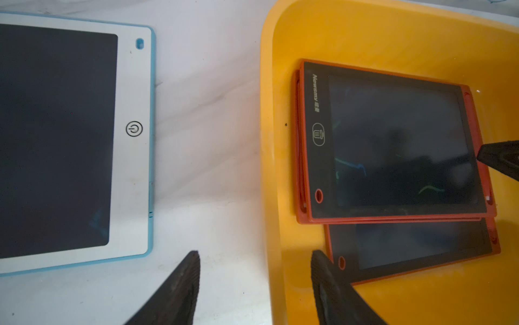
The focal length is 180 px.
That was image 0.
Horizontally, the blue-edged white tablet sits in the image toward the left.
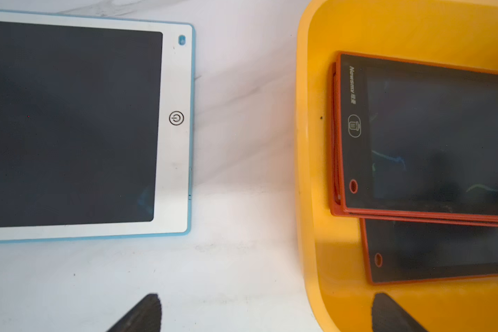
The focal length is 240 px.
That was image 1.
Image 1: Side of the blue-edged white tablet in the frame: left.
